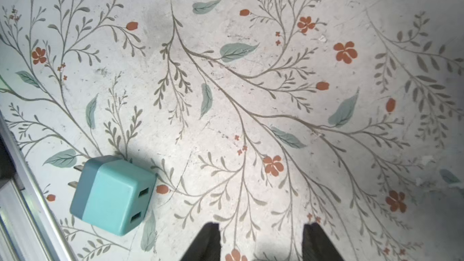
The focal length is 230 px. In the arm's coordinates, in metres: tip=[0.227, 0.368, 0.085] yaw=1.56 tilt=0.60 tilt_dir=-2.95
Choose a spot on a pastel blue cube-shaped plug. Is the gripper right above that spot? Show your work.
Pastel blue cube-shaped plug: pixel (110, 204)
Spot straight below the gripper: (280, 191)
Gap right in the image ≈ -0.119 m
Gap up in the image ≈ -0.006 m
Image right, in the arm's axes = (cos(yaw), sin(yaw)) = (cos(1.56), sin(1.56)) = (0.011, 1.000)
Image up, in the arm's axes = (-sin(yaw), cos(yaw)) = (-1.000, 0.011)
Move = gap right × image right + gap up × image up = -0.119 × (0.011, 1.000) + (-0.006) × (-1.000, 0.011) = (0.005, -0.119) m
Goal = tip + move = (0.227, 0.368) + (0.005, -0.119) = (0.232, 0.249) m
Length of the move = √(0.005² + (-0.119)²) = 0.119 m
Lined up (within 0.02 m)? 0.119 ≥ 0.02, so no
